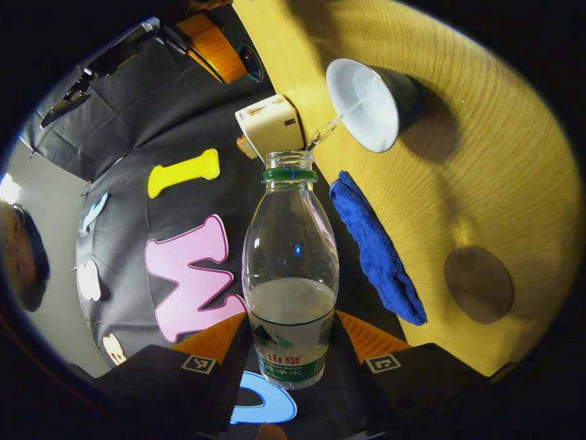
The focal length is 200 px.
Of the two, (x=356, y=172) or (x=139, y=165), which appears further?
(x=139, y=165)

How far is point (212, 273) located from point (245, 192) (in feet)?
0.854

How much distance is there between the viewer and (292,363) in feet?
0.312

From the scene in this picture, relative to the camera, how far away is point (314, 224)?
99 mm

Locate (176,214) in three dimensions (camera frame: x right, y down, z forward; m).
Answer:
(-0.346, -0.019, 0.506)

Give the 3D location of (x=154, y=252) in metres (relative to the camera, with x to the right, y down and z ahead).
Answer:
(-0.402, 0.105, 0.457)

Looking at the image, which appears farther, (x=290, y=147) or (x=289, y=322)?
(x=290, y=147)

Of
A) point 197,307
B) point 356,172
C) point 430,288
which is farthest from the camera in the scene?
point 197,307

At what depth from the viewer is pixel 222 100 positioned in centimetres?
65.9

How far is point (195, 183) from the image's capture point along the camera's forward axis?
55.4cm

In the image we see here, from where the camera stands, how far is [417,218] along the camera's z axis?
0.164m

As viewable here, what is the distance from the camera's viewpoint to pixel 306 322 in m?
0.093

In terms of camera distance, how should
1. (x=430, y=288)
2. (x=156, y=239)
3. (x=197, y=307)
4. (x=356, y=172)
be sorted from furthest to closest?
(x=156, y=239), (x=197, y=307), (x=356, y=172), (x=430, y=288)

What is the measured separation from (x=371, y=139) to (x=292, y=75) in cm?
34.2

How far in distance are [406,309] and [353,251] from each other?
227 mm

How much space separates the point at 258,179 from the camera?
0.542 meters

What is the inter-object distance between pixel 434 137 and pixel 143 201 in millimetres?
780

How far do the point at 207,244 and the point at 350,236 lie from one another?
0.349m

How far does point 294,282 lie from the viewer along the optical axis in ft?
0.308

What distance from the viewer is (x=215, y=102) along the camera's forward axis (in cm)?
65.5

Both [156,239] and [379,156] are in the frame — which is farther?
[156,239]

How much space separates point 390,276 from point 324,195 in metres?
0.319

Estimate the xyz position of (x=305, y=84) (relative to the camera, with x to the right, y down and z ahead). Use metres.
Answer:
(0.025, -0.271, 0.267)
